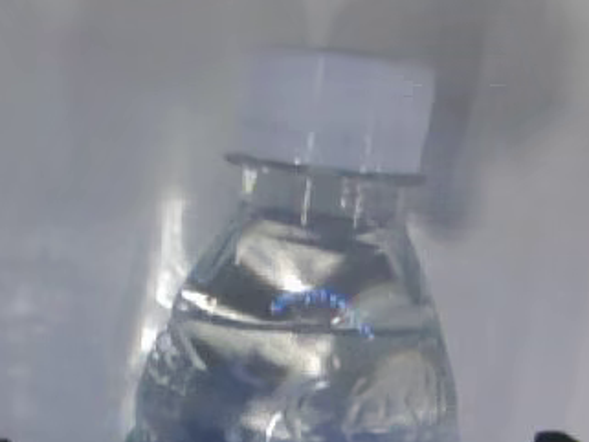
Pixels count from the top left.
the bottle at 300,419 observed depth: 13.7 cm
far object the spot at pixel 160,409 vs the spot at pixel 534,371: the spot at pixel 534,371
the spot at pixel 555,376 depth (from camera): 18.9 cm
distance camera to the spot at pixel 48,364: 18.2 cm
sensor-to-spot at pixel 111,298 distance: 18.0 cm
distance from the spot at pixel 534,371 to the spot at pixel 424,154: 5.2 cm
the spot at pixel 424,154 depth: 17.9 cm
camera-to-spot at pixel 457,303 distance: 18.5 cm
